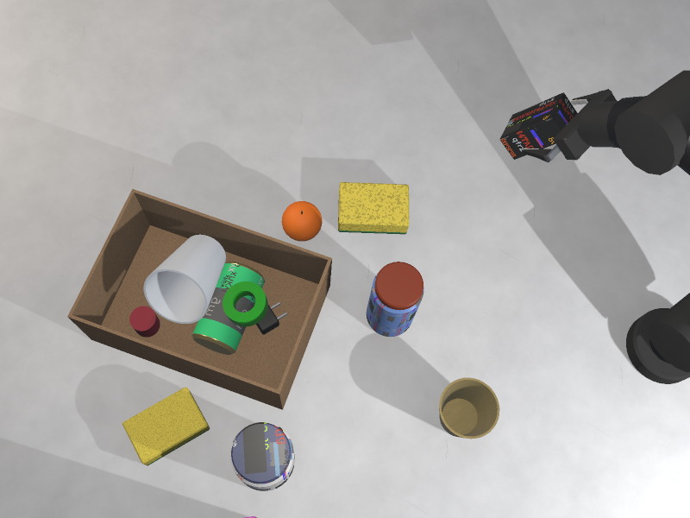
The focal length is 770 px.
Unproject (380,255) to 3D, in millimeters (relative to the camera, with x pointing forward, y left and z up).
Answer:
(1195, -56, 6)

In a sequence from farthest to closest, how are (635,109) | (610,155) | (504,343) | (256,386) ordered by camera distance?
1. (610,155)
2. (504,343)
3. (256,386)
4. (635,109)

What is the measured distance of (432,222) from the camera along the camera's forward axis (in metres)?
1.22

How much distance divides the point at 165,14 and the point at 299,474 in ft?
2.66

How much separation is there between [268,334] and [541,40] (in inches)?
27.81

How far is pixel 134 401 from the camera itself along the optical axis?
1.10 metres

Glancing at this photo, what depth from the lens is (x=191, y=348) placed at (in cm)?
112.7

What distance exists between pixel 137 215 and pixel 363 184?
344 mm

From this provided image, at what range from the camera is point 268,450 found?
987 millimetres

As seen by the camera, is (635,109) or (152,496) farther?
(152,496)

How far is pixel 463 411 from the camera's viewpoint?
3.643 ft

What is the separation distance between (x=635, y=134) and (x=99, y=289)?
2.390 ft

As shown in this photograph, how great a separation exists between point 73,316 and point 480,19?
2.794ft

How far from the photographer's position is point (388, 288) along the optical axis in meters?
1.02

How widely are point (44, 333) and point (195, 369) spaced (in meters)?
0.25

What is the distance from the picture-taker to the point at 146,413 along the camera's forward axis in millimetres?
1064

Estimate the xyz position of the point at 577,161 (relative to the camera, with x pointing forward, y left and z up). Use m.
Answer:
(1.267, -0.383, 0.160)

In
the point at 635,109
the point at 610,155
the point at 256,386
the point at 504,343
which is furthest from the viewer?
the point at 610,155

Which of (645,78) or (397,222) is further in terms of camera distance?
(645,78)

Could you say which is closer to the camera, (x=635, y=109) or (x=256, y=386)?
(x=635, y=109)

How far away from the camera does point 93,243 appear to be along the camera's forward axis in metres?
1.18

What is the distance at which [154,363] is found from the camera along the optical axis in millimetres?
1119

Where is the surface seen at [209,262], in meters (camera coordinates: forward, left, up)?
(1.055, 0.186, -0.004)
